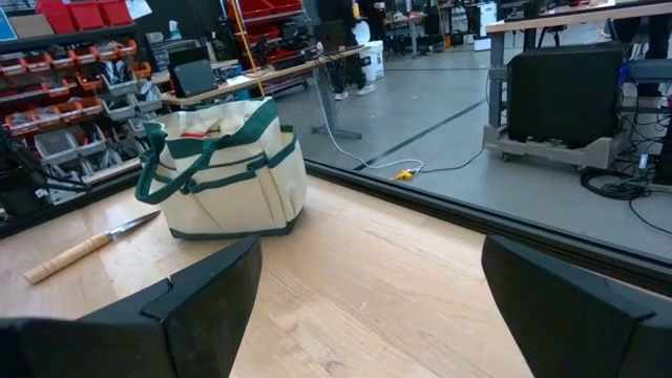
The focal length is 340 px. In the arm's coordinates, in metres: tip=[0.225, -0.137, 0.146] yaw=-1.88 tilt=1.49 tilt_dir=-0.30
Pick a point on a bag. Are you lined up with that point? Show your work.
Bag: pixel (225, 180)
Spot straight below the gripper: below the picture
Error right in the picture ≈ -0.140 m
Error up in the picture ≈ 0.235 m
Picture right, in the arm's axes = (cos(yaw), sin(yaw)) = (cos(-1.88), sin(-1.88)) = (-0.304, -0.953)
Picture up, in the arm's axes = (-sin(yaw), cos(yaw)) = (0.953, -0.304)
Move = error right × picture right + error up × picture up = -0.140 × (-0.304, -0.953) + 0.235 × (0.953, -0.304) = (0.267, 0.062) m
New position = tip + move = (0.225, -0.137) + (0.267, 0.062) = (0.492, -0.075) m
Distance to move = √(0.267² + 0.062²) = 0.274 m
Lined up (within 0.02 m)? 0.274 ≥ 0.02, so no
